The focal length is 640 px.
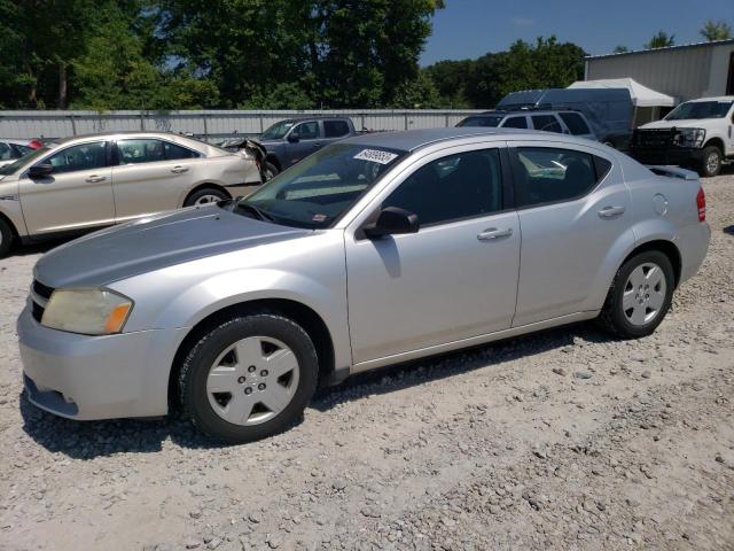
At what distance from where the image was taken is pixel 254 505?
2.96m

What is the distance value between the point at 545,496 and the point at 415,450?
71 cm

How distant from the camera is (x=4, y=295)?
6.37 meters

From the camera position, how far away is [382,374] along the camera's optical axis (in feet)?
14.1

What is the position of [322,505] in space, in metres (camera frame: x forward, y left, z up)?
(2.96, 0.20, -1.06)

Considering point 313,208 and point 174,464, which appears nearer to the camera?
point 174,464

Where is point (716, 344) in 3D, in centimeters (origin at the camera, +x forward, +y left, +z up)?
(475, -258, -51)

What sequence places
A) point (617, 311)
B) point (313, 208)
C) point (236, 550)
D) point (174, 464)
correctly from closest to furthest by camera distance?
point (236, 550)
point (174, 464)
point (313, 208)
point (617, 311)

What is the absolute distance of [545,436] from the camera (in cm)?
353

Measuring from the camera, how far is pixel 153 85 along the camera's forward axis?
30500 millimetres

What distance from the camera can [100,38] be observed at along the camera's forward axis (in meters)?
29.2

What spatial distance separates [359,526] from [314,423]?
95 centimetres

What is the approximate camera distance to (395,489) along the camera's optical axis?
3.07m

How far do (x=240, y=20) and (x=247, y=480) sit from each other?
121 feet

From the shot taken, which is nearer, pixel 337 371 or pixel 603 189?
pixel 337 371

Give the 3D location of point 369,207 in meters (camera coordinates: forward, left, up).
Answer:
(3.66, -0.02, 0.39)

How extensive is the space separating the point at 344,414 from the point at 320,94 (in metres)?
37.0

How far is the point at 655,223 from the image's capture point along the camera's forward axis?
15.1 ft

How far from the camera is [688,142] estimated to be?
51.9 ft

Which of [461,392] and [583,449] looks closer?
[583,449]

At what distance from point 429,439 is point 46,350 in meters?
2.01

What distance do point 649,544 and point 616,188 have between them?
2.58m

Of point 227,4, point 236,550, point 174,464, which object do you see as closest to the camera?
point 236,550
